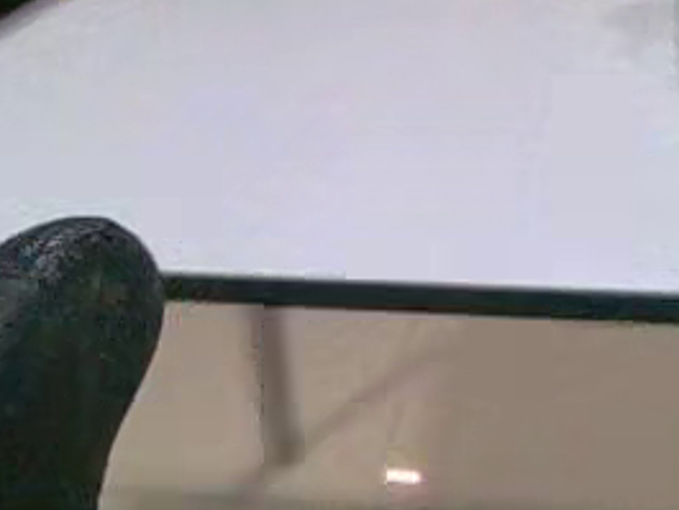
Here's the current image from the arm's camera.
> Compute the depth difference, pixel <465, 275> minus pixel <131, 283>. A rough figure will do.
12 in
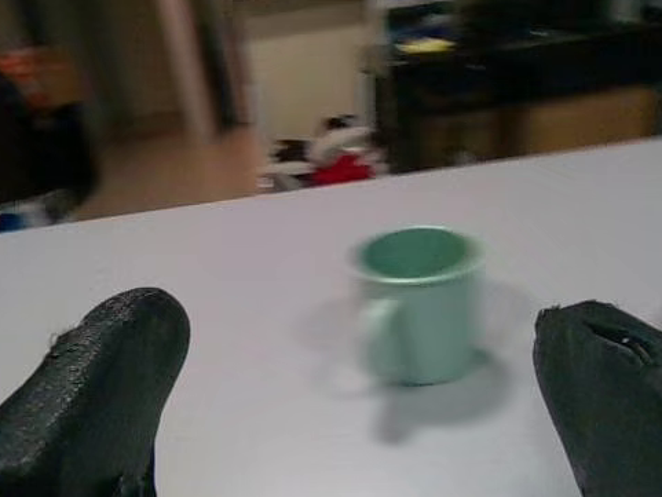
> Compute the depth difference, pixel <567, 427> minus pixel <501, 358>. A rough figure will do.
-11 in
